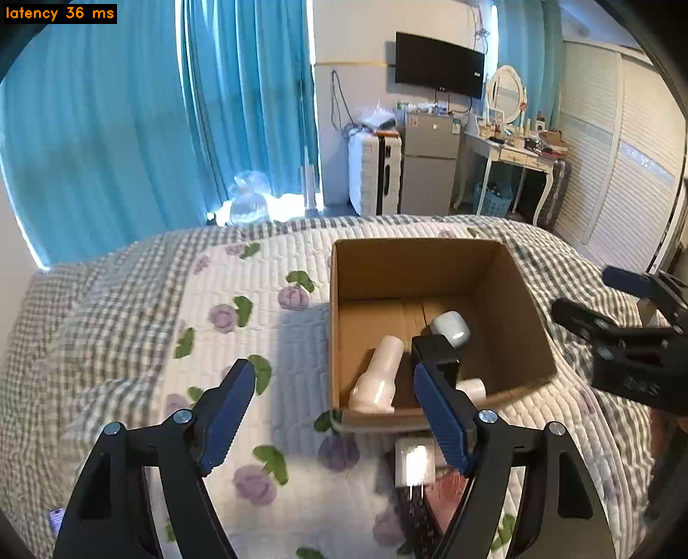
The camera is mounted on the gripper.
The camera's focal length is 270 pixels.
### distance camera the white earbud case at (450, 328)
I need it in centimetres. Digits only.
30.6

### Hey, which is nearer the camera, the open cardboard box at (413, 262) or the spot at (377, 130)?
open cardboard box at (413, 262)

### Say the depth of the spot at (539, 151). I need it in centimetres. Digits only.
132.1

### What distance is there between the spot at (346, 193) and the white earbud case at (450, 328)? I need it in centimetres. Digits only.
193.7

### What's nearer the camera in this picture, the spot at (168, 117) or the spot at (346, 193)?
spot at (168, 117)

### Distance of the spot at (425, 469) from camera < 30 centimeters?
yes

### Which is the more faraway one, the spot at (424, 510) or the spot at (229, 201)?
spot at (229, 201)

